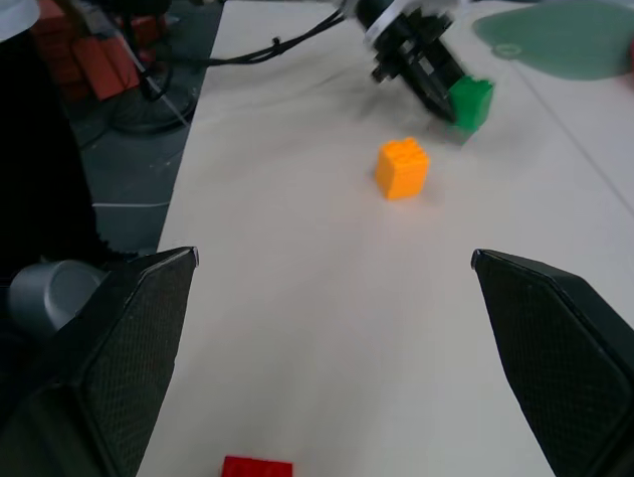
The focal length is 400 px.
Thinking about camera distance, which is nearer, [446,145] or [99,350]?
[99,350]

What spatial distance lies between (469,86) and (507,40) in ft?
0.898

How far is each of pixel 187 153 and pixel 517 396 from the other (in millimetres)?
356

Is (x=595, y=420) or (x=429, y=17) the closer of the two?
(x=595, y=420)

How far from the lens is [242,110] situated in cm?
42.0

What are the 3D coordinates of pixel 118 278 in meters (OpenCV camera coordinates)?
(-0.037, 0.007, 0.072)

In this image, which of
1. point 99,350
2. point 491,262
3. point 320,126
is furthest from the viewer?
point 320,126

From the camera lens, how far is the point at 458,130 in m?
0.395

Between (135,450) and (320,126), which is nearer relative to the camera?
(135,450)

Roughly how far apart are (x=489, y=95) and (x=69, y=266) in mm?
437

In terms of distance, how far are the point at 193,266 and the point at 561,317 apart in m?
0.079

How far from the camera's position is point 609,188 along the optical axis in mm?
350

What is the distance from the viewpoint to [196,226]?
1.018 feet

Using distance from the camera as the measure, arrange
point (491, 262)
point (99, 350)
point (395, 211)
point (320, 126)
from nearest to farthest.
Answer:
1. point (99, 350)
2. point (491, 262)
3. point (395, 211)
4. point (320, 126)

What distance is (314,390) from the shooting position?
0.224 metres

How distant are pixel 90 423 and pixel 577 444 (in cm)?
7.5

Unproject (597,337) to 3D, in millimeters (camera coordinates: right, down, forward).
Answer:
(43, 15, 61)

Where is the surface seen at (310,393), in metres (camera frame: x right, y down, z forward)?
(-0.004, 0.087, 0.222)

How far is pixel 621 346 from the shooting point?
5.9cm

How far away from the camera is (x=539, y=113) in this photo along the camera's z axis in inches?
16.68

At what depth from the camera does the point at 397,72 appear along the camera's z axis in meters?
0.360

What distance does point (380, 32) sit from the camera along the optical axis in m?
0.341

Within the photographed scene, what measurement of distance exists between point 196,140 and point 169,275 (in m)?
0.337
